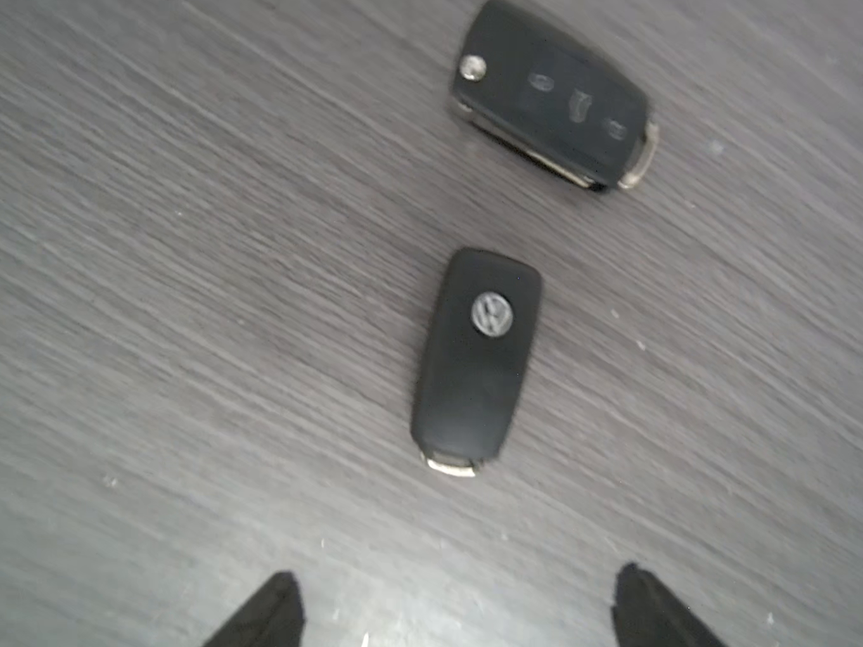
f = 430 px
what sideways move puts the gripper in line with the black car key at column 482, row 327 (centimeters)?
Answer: right by 1.0 cm
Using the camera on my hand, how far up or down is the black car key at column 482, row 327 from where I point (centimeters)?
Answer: up by 3.8 cm
